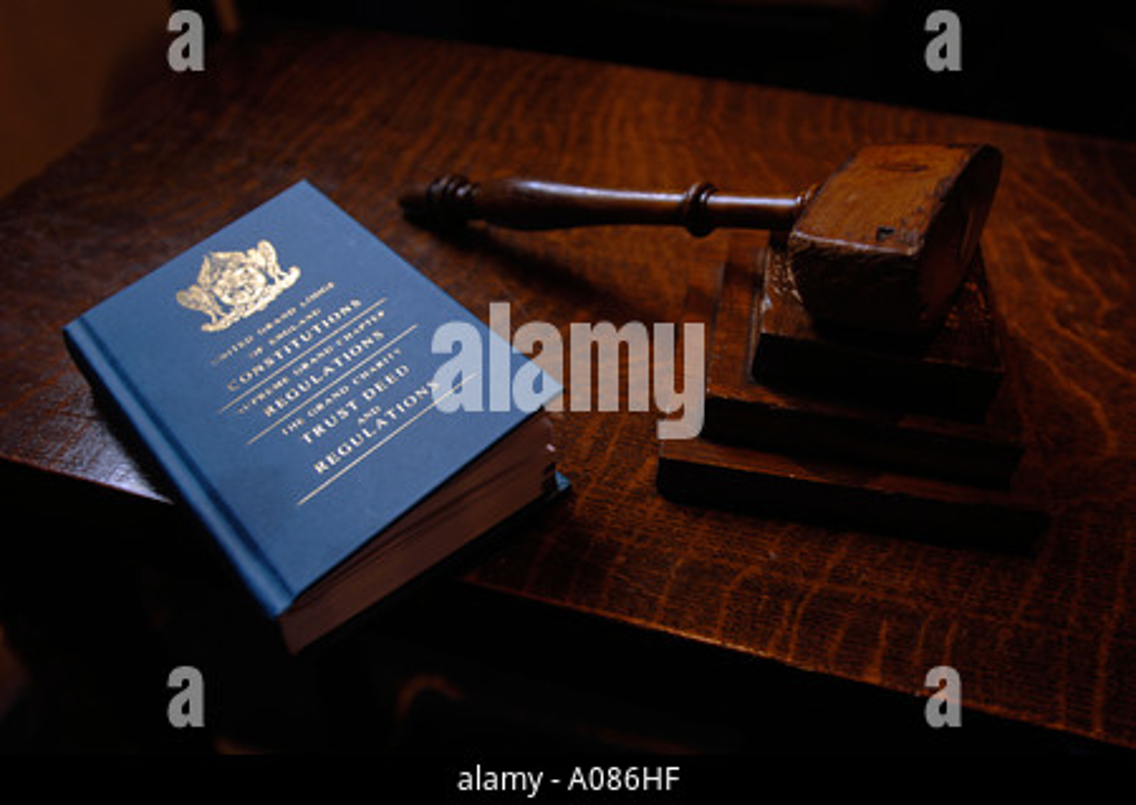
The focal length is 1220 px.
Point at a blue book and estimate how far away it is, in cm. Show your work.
Pixel: (321, 410)
Edges: (124, 288), (498, 521)
Apparent span = sqrt((498 - 124)^2 + (521 - 288)^2) = 441 px
Actual span: about 16.5 cm
Depth = focal length * actual span / apparent span = 1220 * 16.5 / 441 = 45.6 cm
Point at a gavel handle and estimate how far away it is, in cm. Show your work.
Pixel: (594, 208)
Edges: (402, 203), (801, 208)
Apparent span = sqrt((801 - 402)^2 + (208 - 203)^2) = 399 px
Actual span: about 18.5 cm
Depth = focal length * actual span / apparent span = 1220 * 18.5 / 399 = 56.6 cm
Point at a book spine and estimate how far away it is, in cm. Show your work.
Pixel: (177, 468)
Edges: (69, 324), (284, 609)
Apparent span = sqrt((284 - 69)^2 + (609 - 324)^2) = 357 px
Actual span: about 13.1 cm
Depth = focal length * actual span / apparent span = 1220 * 13.1 / 357 = 44.8 cm
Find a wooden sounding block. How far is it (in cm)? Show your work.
Pixel: (834, 440)
Edges: (687, 379), (1041, 531)
Apparent span = sqrt((1041 - 687)^2 + (531 - 379)^2) = 385 px
Actual span: about 14.9 cm
Depth = focal length * actual span / apparent span = 1220 * 14.9 / 385 = 47.2 cm
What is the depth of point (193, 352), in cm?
47.4
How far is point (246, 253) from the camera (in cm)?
50.1
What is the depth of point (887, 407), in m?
0.463
